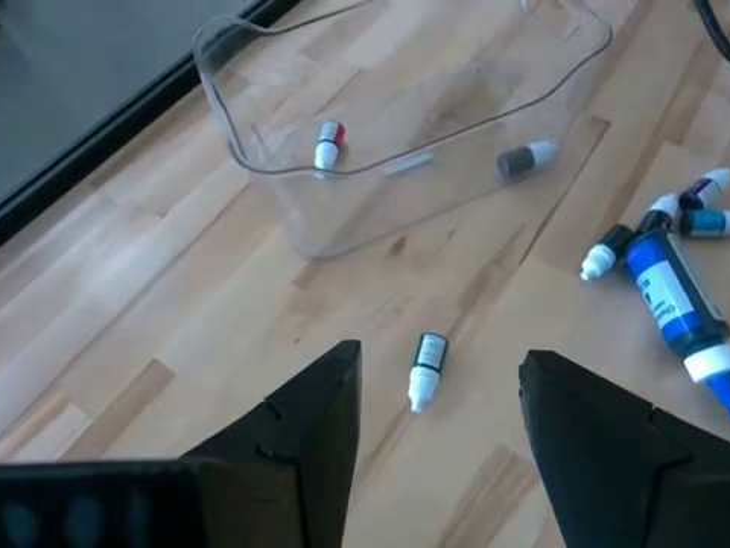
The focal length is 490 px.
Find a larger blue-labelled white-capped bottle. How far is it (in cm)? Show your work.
Position in the image: (695, 332)
Opposite edges: (668, 343), (720, 312)
Apparent size = sqrt((720 - 668)^2 + (343 - 312)^2) = 61 px
Physical size ≈ 3.4 cm
Distance = focal length * physical size / apparent size = 490 * 3.4 / 61 = 27.3 cm
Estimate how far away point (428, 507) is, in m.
0.28
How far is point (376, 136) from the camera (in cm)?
42.6
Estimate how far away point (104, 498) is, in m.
0.04
